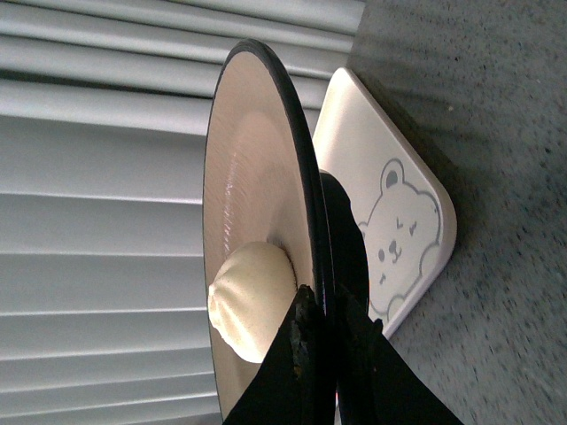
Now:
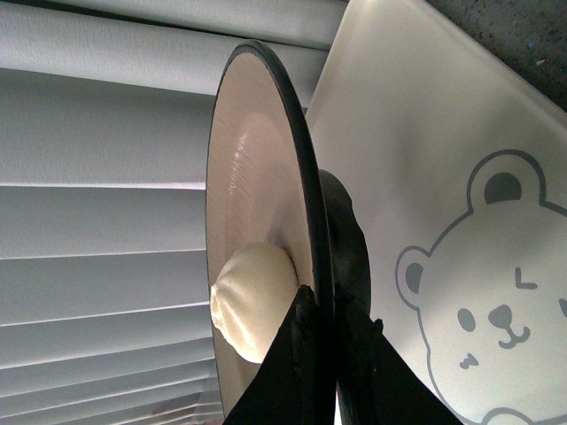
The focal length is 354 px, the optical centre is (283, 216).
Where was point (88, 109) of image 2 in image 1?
[165, 149]
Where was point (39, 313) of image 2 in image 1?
[112, 304]
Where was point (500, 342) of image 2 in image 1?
[393, 260]
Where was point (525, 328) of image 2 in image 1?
[400, 248]
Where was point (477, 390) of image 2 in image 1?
[385, 292]
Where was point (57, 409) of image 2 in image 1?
[107, 408]
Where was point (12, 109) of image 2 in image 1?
[122, 150]
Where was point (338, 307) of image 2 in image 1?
on the gripper
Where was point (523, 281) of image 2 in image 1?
[399, 224]
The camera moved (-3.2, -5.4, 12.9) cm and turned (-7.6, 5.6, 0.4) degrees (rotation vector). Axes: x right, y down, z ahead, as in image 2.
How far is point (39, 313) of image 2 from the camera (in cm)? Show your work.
Match in image 1: (112, 304)
Lens distortion: small
Corrected for the turn = (112, 304) rotated by (7.6, -5.6, -0.4) degrees = (72, 260)
Shift in y = 260 - 313 = -53 px
Pixels from centre = 260 - 216 = 44 px
Depth = (focal length * move down - pixels from centre * move ahead) / shift = (354 * (-5.4) - 44 * 12.9) / (-53) = (-1911.6 - 567.6) / (-53) = -2479.2 / (-53) = 46.8 cm
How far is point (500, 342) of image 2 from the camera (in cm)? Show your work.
Match in image 1: (393, 260)
Lens distortion: small
Corrected for the turn = (393, 260) rotated by (7.6, -5.6, -0.4) degrees = (355, 212)
Shift in x = 355 - 500 = -145 px
Pixels from centre = 355 - 283 = 72 px
Depth = (focal length * move right - pixels from centre * move ahead) / shift = (354 * (-3.2) - 72 * 12.9) / (-145) = (-1132.8 - 928.8) / (-145) = -2061.6 / (-145) = 14.2 cm
